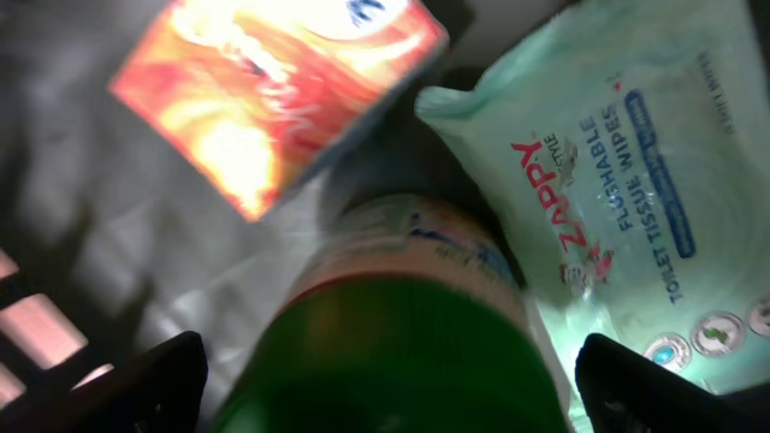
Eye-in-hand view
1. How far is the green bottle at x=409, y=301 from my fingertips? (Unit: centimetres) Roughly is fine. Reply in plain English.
The gap between the jaw tips and the green bottle at x=409, y=301 is about 3 centimeters.
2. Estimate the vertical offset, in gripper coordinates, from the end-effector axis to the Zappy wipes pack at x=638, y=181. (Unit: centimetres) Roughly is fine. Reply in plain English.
The up/down offset of the Zappy wipes pack at x=638, y=181 from the tool axis, in the gripper frame, is 4 centimeters up.
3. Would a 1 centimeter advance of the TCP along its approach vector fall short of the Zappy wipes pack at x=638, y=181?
yes
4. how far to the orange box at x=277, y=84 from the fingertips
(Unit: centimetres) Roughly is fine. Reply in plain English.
The Euclidean distance from the gripper fingertips to the orange box at x=277, y=84 is 7 centimeters.
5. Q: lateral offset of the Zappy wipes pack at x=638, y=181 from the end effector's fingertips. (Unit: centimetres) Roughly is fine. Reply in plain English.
The arm's lateral step to align the jaws with the Zappy wipes pack at x=638, y=181 is 7 centimeters right.
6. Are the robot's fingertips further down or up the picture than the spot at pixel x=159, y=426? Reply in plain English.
The robot's fingertips are further up in the picture.
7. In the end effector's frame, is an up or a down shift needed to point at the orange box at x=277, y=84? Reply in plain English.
To aim directly at the orange box at x=277, y=84, the end effector must shift, in its own frame, up.
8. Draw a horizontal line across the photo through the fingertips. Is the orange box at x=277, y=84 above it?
Yes.
